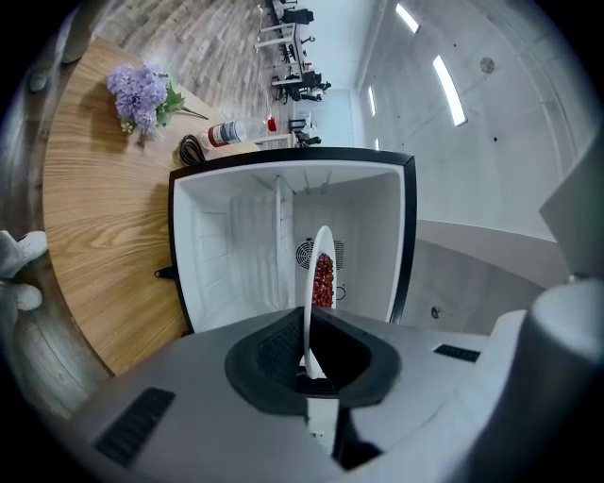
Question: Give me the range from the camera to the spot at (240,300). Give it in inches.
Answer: 16.8 inches

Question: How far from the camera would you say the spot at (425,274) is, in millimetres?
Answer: 2539 millimetres

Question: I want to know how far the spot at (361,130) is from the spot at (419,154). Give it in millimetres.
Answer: 2346 millimetres

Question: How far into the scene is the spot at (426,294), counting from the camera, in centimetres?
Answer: 243.4 centimetres

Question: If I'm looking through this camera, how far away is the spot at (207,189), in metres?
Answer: 0.259 metres

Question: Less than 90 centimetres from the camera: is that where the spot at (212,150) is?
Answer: yes

